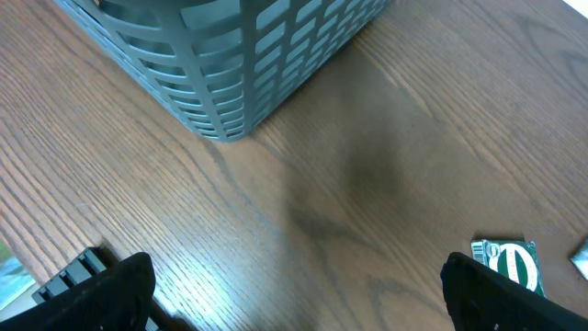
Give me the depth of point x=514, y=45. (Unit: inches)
about 17.5 inches

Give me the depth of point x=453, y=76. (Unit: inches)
about 16.3 inches

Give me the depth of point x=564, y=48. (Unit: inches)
about 17.8 inches

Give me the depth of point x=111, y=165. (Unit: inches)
about 13.0 inches

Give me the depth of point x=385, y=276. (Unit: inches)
about 13.0 inches

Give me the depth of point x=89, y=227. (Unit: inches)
about 12.2 inches

